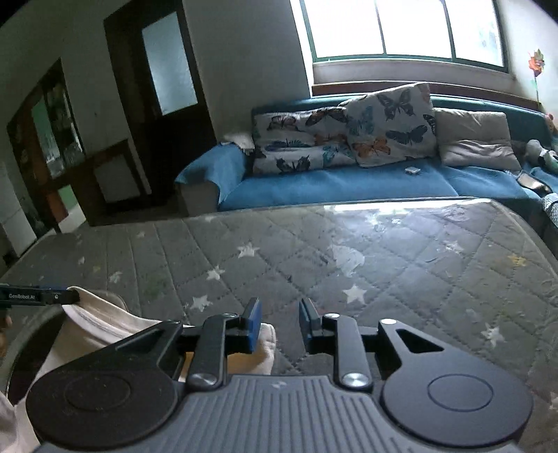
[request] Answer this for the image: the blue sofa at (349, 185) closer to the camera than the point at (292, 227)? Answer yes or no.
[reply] no
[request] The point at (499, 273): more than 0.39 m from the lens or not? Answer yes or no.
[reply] no
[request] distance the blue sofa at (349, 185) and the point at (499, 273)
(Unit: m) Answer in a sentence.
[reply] The straight-line distance between the blue sofa at (349, 185) and the point at (499, 273) is 1.01 m.
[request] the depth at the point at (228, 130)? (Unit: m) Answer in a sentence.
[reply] Looking through the camera, the point at (228, 130) is about 1.81 m away.
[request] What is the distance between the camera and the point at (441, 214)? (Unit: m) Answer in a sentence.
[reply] The camera sees the point at (441, 214) at a depth of 0.30 m.
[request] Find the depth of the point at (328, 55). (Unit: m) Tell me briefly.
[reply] The point at (328, 55) sits 1.90 m from the camera.
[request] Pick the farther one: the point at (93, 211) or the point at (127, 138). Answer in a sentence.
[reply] Of the point at (93, 211) and the point at (127, 138), the more distant from the viewpoint is the point at (93, 211).
